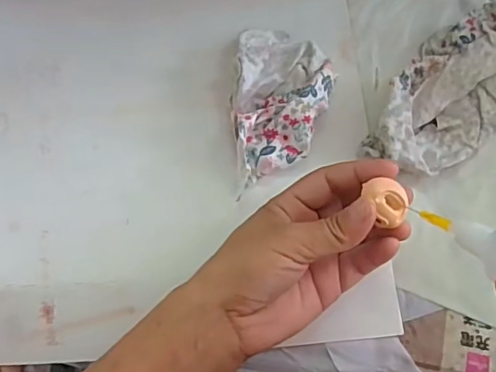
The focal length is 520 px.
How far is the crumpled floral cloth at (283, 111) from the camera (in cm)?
37.9
